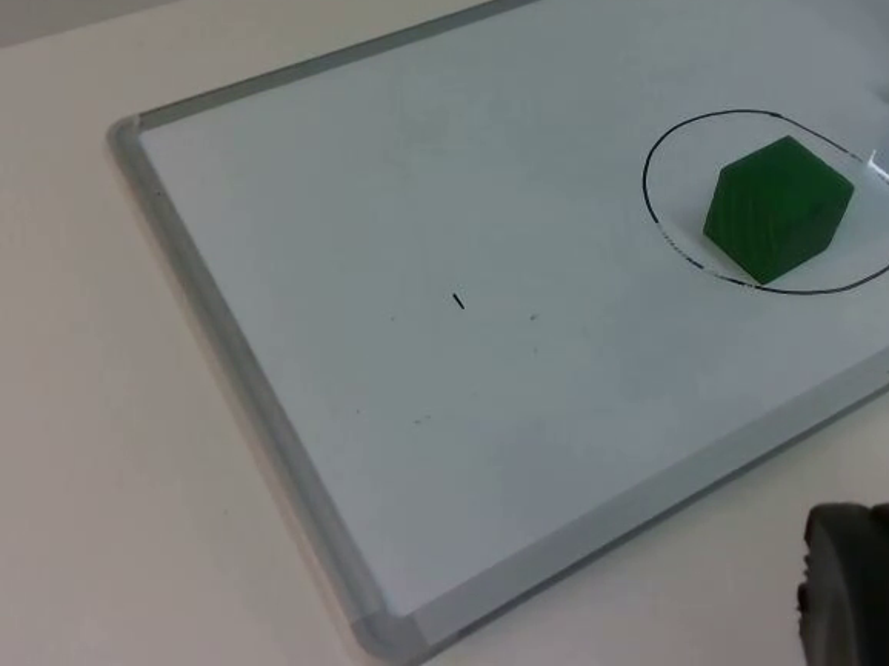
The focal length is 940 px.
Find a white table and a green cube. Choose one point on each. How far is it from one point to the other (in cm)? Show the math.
White table: at (91, 436), depth ≈ 45.1 cm
Green cube: at (779, 209), depth ≈ 47.8 cm
Offset across the image ≈ 35.2 cm
Depth offset = 47.8 − 45.1 = 2.7 cm
Straight-line distance = √(offset across the image² + depth offset²) = √(35.2² + 2.7²) = 35.3 cm
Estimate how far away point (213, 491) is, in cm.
43.1
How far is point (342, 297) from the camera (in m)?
0.51
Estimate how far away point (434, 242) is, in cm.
53.2
